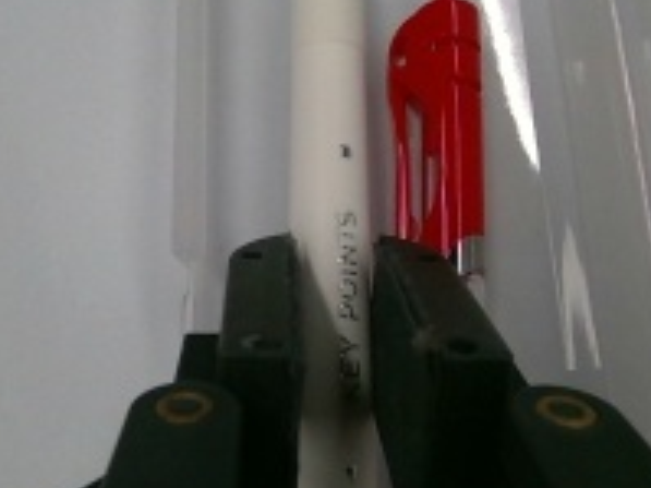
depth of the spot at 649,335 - 0.125 m
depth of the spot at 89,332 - 0.120 m
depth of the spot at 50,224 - 0.125 m
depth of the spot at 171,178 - 0.128 m
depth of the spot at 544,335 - 0.124 m
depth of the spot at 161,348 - 0.120 m
